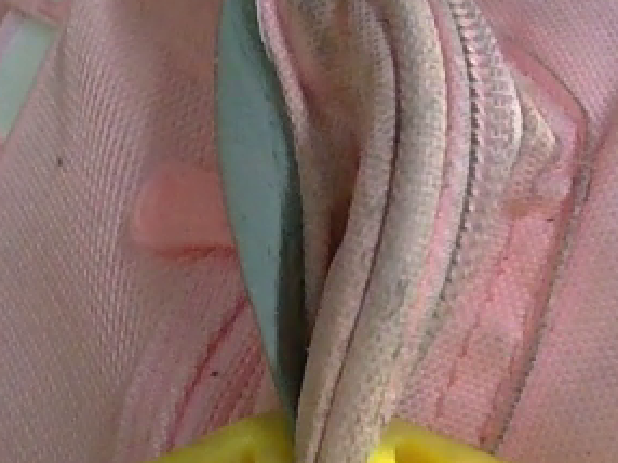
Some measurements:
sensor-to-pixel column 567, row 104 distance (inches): 4.1
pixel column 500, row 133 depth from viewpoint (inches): 3.3
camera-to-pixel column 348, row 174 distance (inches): 3.7
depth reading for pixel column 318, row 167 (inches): 3.7
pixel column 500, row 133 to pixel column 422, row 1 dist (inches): 0.6
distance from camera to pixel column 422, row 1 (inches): 3.5
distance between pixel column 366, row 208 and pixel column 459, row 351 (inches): 0.9
